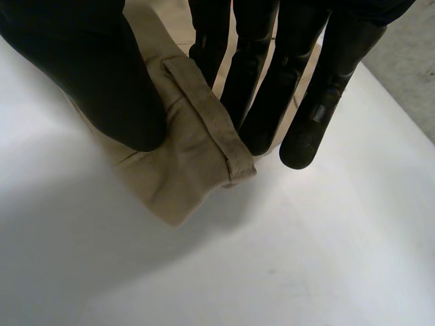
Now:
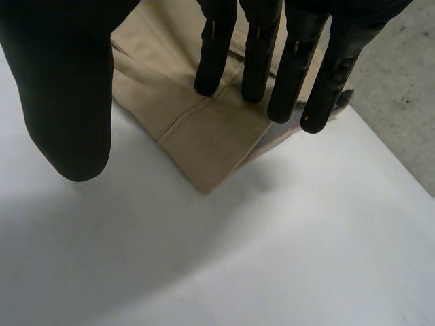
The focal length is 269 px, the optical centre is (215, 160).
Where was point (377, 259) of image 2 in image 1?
[403, 206]
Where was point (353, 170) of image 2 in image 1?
[382, 140]
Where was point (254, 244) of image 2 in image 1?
[323, 192]
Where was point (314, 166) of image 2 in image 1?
[353, 137]
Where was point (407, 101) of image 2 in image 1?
[431, 73]
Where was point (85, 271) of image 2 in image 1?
[246, 202]
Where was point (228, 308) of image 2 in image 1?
[316, 227]
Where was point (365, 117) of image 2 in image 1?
[389, 89]
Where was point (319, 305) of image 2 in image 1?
[366, 231]
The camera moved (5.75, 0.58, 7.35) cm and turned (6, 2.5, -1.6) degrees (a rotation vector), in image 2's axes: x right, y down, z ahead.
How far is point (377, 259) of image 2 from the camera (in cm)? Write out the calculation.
Same point in image 1: (403, 206)
Lens distortion: small
With the camera's turn undone = (403, 206) rotated by (-6, -2.5, 1.6) degrees = (389, 239)
Shift in y = 239 - 259 = -20 px
Pixels from centre = 239 - 160 = 79 px
Depth = (focal length * move down - pixels from centre * move ahead) / shift = (269 * 0.58 - 79 * 7.35) / (-20) = (156.02 - 580.65) / (-20) = -424.63 / (-20) = 21.2 cm
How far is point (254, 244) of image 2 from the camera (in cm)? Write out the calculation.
Same point in image 1: (323, 192)
Lens distortion: small
With the camera's turn undone = (323, 192) rotated by (-6, -2.5, 1.6) degrees = (310, 223)
Shift in x = 310 - 254 = 56 px
Pixels from centre = 310 - 215 = 95 px
Depth = (focal length * move right - pixels from centre * move ahead) / shift = (269 * 5.75 - 95 * 7.35) / 56 = (1546.75 - 698.25) / 56 = 848.5 / 56 = 15.2 cm
